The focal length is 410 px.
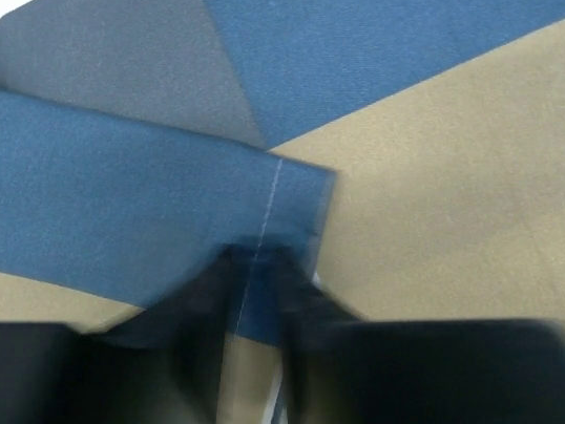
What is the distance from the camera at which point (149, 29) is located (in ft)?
0.50

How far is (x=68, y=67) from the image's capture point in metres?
0.16

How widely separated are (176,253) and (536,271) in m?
0.12

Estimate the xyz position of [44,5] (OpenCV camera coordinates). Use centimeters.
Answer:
(-9.7, -8.4, 16.1)

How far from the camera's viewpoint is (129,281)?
0.16 meters

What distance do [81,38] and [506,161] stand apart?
0.537 feet

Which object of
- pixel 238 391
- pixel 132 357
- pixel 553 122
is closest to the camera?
pixel 132 357

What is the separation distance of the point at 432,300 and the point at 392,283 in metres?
0.01

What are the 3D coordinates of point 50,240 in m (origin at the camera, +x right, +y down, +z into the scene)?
(-0.091, 0.011, 0.158)

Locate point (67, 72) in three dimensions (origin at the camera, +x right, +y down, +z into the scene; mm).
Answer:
(-87, -56, 161)

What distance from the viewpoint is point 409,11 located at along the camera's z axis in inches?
5.36

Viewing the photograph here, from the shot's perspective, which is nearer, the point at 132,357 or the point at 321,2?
the point at 132,357

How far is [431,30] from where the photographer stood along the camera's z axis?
13.5 centimetres

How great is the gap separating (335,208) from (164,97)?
7.7 cm

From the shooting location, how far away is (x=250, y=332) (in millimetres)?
146

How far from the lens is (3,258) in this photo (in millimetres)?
162

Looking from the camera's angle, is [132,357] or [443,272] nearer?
[132,357]

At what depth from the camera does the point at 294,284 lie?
0.12 metres

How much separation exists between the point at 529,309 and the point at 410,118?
0.07 metres

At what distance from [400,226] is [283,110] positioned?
0.06 metres

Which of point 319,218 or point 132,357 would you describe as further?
point 319,218

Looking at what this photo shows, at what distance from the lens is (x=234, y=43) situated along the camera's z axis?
0.15m

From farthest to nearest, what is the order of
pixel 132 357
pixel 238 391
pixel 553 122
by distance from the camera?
pixel 238 391
pixel 553 122
pixel 132 357
